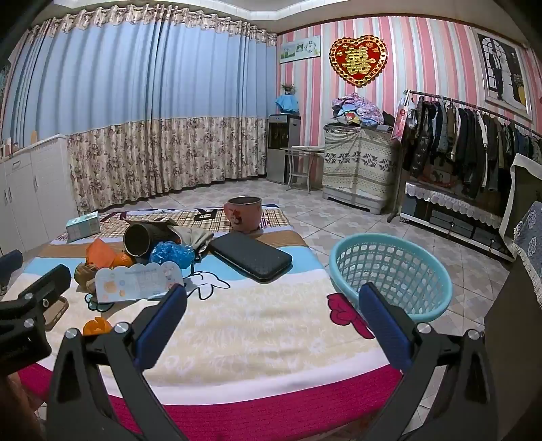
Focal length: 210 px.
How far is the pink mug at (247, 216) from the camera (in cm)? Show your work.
Real span ≈ 8.2 cm
Opposite edges: (225, 216), (261, 216)
Span in the image = 261 − 225 = 36 px
Distance = focal length × real span ÷ span in the image = 210 × 8.2 ÷ 36 = 47.8 cm
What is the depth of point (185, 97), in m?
2.095
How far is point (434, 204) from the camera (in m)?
1.561
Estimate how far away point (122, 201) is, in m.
1.988
